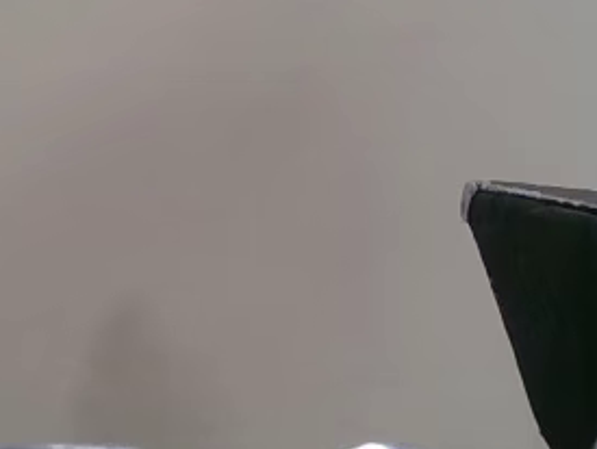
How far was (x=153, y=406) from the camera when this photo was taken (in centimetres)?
11.3

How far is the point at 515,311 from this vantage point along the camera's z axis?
0.10 metres

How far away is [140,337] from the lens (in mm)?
118

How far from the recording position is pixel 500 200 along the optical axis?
99 mm

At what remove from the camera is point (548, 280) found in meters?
0.09

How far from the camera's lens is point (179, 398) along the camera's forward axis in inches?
4.49

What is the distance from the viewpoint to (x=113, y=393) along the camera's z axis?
113mm

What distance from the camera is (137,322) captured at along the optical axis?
0.391ft
